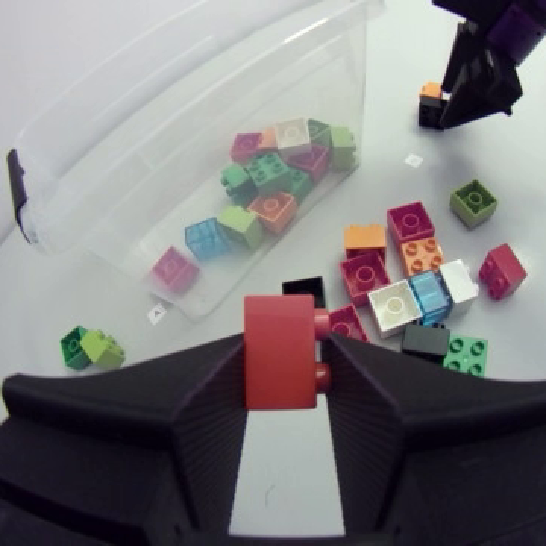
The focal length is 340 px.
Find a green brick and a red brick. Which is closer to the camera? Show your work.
Green brick: pixel (91, 349), depth ≈ 26.2 cm
Red brick: pixel (279, 352), depth ≈ 8.7 cm
Comparison: 8.7 < 26.2
Answer: red brick
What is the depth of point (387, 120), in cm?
37.0
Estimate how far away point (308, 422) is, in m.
0.225
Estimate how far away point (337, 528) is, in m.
0.177
